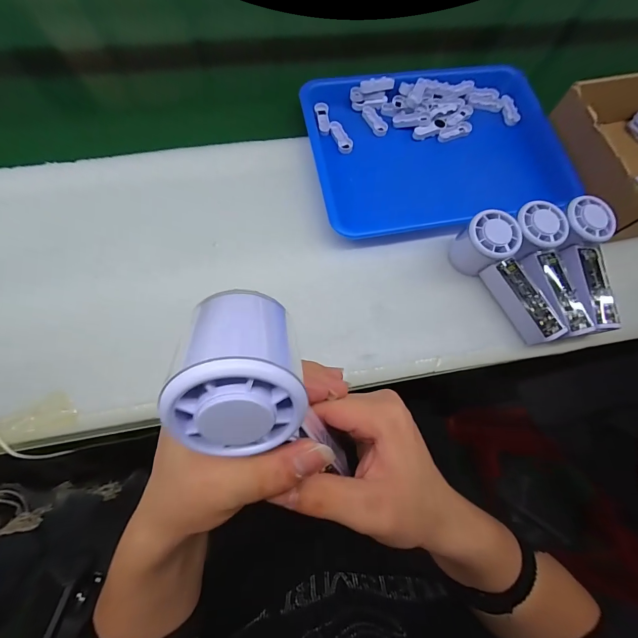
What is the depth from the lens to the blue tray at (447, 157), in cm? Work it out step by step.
Edge pixels: (315, 166), (557, 135)
Real size across the line of sight ≈ 33.3 cm
Size in pixels = √((557 − 315)² + (166 − 135)²) = 244 px
Focal length ≈ 320 px
Depth = focal length × real size ÷ size in pixels = 320 × 33.3 ÷ 244 = 43.7 cm
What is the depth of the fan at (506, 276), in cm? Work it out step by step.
Edge pixels: (474, 216), (535, 345)
Real size across the line of sight ≈ 16.3 cm
Size in pixels = √((535 − 474)² + (345 − 216)²) = 143 px
Depth = focal length × real size ÷ size in pixels = 320 × 16.3 ÷ 143 = 36.5 cm
